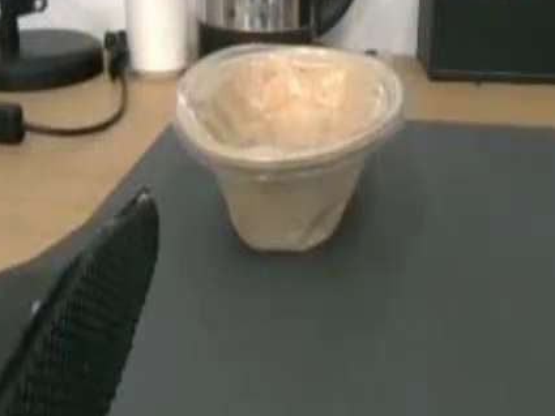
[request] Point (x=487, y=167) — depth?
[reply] 500 mm.
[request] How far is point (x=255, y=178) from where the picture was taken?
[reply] 327 mm.
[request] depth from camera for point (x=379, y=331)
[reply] 310 mm.
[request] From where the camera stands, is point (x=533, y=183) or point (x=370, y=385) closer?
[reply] Point (x=370, y=385).
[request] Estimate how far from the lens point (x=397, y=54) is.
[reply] 851 mm.
